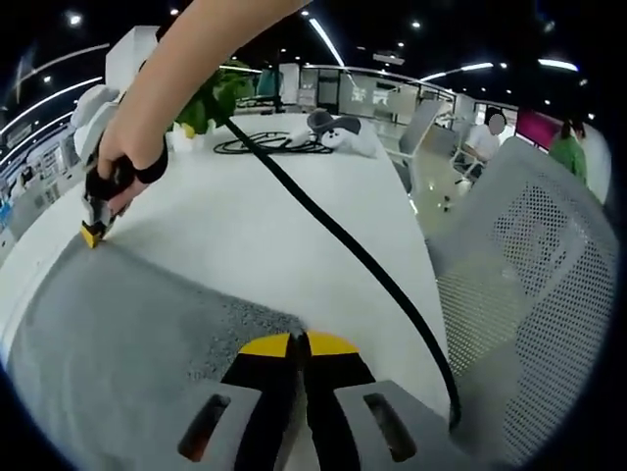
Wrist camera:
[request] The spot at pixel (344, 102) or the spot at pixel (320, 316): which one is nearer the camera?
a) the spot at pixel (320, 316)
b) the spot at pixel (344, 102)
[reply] a)
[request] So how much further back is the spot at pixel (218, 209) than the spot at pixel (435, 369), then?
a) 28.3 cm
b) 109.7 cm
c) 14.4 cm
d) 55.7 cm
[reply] c)
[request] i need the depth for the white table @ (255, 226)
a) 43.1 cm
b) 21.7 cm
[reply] b)
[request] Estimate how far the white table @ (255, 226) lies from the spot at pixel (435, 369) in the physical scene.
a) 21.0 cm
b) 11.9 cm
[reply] a)
